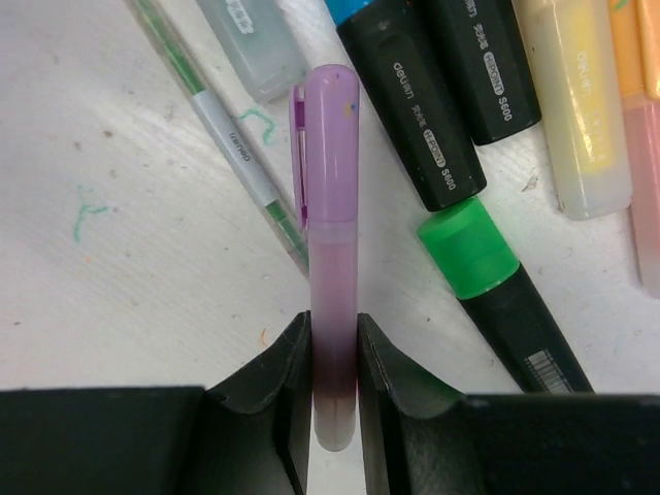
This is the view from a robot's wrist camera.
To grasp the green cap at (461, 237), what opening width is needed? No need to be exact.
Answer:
25 mm
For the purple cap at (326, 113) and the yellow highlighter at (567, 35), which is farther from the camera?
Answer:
the yellow highlighter
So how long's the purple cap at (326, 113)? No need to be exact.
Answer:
39 mm
